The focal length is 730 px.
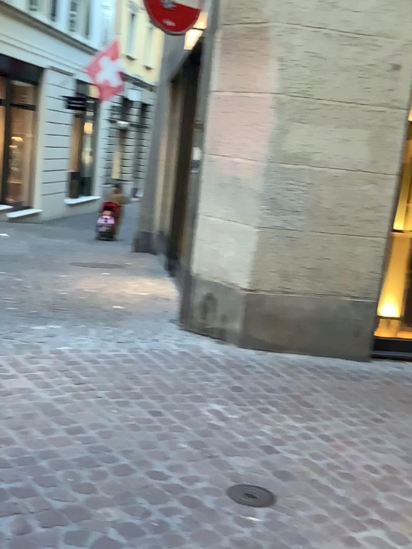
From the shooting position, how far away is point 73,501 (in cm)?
261

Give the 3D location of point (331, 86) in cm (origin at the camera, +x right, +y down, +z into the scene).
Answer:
(82, -123, 477)

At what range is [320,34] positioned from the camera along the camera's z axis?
475 cm

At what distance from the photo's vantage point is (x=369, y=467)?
3376 mm

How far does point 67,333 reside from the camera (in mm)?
4751

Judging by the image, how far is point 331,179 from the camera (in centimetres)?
487

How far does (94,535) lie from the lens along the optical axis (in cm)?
242

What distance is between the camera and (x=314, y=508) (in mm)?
2879

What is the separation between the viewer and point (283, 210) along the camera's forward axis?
4.99m

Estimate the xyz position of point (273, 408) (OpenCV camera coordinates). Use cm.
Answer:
(37, 74, 399)

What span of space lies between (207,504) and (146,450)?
0.50 metres

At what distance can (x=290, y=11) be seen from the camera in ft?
15.8

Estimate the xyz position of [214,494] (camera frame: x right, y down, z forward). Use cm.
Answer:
(3, 86, 286)
